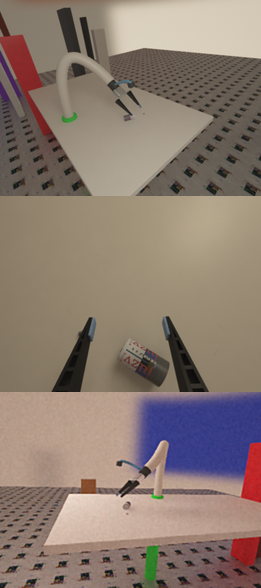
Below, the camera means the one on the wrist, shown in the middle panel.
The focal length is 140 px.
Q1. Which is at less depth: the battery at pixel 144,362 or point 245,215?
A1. The battery at pixel 144,362.

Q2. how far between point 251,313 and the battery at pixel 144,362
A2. ~0.164 m.

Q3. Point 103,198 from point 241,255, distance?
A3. ~0.251 m.

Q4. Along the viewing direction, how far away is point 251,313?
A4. ~0.201 m.

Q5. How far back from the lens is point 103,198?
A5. ~0.263 m.

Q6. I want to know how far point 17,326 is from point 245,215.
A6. ~0.410 m.

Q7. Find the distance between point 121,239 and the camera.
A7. ~0.244 m.

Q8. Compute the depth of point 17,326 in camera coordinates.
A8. ~0.238 m.

